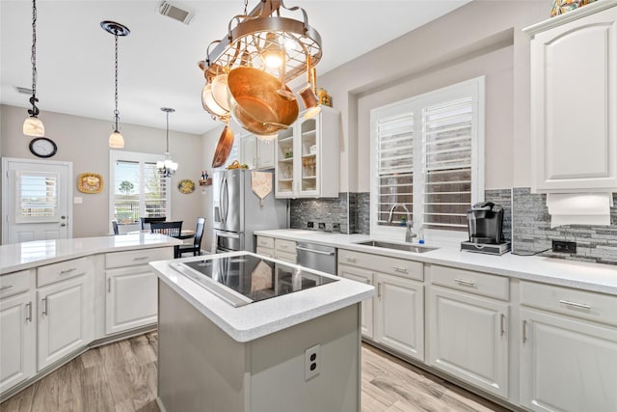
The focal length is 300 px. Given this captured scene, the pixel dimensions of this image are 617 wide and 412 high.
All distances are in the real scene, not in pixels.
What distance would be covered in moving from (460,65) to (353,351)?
260cm

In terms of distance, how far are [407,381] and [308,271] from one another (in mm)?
1233

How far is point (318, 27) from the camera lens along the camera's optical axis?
2.79 meters

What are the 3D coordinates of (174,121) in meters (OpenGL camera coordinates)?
(-2.62, 1.65, -5.84)

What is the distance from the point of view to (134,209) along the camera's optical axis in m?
5.94

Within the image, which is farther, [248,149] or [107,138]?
[107,138]

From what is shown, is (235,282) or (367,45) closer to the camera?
(235,282)

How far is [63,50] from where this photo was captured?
3.15 metres

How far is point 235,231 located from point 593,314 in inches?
131

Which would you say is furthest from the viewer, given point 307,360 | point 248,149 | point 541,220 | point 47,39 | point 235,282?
point 248,149

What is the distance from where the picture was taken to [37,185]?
499 centimetres

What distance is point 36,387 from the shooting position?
6.72 feet

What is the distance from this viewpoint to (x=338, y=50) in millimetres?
3234

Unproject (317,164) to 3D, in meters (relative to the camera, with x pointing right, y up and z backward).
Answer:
(0.11, 0.48, -3.45)

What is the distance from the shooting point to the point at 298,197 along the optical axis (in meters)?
3.75

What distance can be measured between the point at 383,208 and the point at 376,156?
579 mm

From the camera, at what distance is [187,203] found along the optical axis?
667 cm

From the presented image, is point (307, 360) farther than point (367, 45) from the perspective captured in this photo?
No

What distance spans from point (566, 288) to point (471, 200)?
110 centimetres

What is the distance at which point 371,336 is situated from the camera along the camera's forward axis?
2559mm

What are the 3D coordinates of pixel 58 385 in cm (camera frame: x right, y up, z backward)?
(-173, -124, -207)

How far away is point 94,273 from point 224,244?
170cm

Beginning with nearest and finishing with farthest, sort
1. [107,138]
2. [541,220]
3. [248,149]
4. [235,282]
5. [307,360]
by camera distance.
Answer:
[307,360], [235,282], [541,220], [248,149], [107,138]
